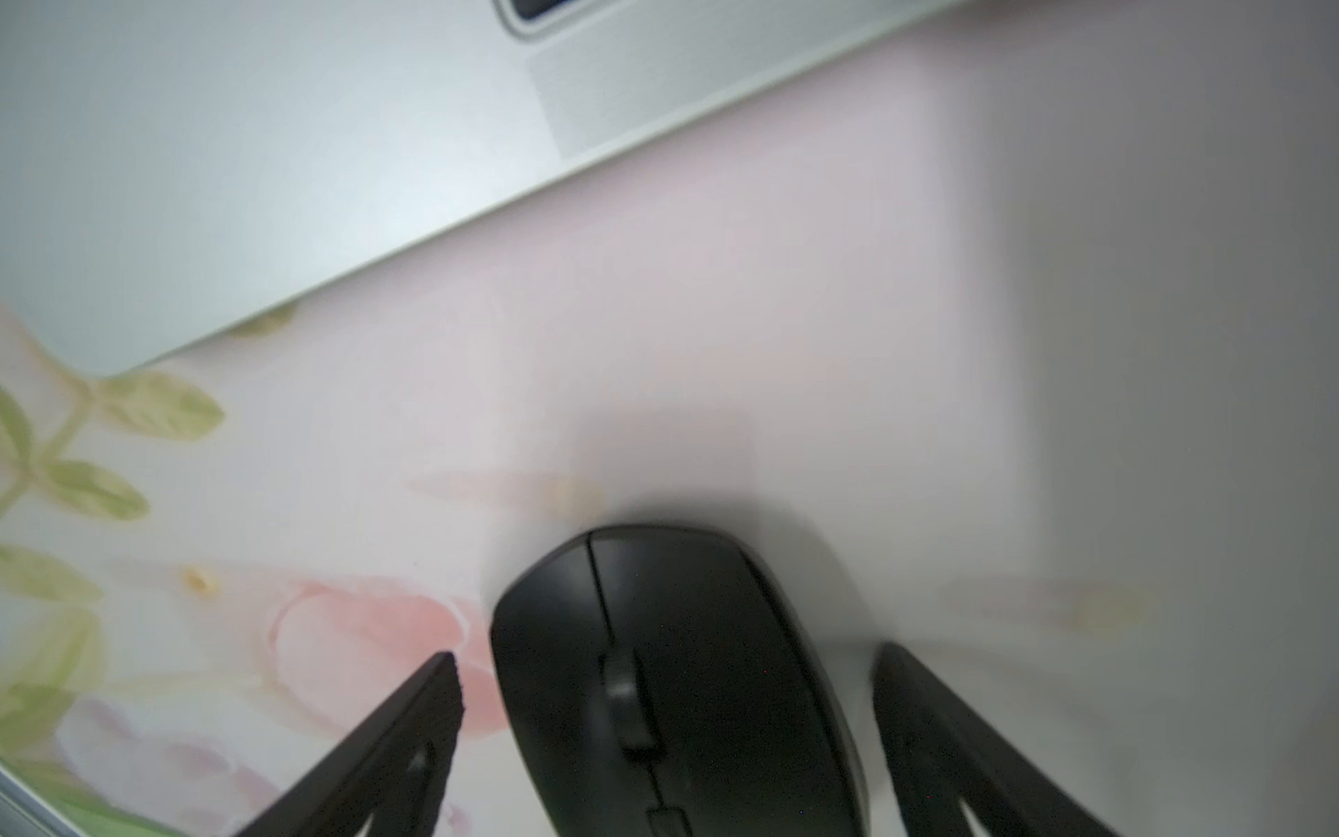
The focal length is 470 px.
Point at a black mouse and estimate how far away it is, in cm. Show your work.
Position in the image: (676, 722)
Endpoints: (498, 681), (825, 681)
Size in the image = 825 − 498 = 327 px
Real size ≈ 5.5 cm
Distance = focal length × real size / size in the image = 470 × 5.5 / 327 = 7.9 cm
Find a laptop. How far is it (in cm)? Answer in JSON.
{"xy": [234, 146], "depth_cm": 6.5}
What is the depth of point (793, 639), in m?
0.071
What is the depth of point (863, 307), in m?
0.069
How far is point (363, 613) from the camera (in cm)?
10.8
